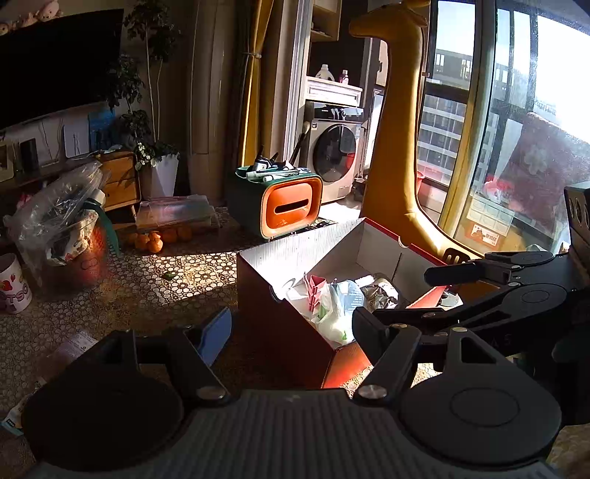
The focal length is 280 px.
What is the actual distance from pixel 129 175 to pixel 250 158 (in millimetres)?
805

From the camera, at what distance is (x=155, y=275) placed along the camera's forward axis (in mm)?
495

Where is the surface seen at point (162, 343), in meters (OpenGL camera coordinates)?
(-0.045, -0.034, -0.085)

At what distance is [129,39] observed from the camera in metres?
1.172

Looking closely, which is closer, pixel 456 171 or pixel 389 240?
pixel 389 240

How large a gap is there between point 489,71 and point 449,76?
168.2 centimetres

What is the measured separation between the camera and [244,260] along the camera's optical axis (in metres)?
0.379

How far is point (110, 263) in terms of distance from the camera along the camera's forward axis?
1.655ft

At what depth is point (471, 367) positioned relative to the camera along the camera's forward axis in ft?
0.199

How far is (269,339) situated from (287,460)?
1.151 feet

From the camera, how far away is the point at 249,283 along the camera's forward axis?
380 millimetres

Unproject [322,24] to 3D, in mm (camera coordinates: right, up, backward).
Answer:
(277, 2017, -1911)

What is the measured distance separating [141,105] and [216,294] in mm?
1653

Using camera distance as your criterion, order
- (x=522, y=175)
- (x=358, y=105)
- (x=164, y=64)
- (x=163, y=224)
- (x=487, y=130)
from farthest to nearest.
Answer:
(x=358, y=105)
(x=522, y=175)
(x=164, y=64)
(x=487, y=130)
(x=163, y=224)

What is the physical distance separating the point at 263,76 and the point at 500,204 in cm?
205.6

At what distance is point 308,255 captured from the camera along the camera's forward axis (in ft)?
1.594

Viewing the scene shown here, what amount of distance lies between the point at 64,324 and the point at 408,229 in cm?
89.8

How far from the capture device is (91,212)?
0.414m

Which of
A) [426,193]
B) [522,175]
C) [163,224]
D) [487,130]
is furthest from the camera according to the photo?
[426,193]

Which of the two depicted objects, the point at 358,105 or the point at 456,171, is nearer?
the point at 456,171

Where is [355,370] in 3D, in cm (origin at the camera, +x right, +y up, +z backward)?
(8.0, -15.7, -31.7)

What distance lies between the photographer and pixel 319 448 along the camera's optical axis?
43mm

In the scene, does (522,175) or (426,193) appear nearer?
(522,175)
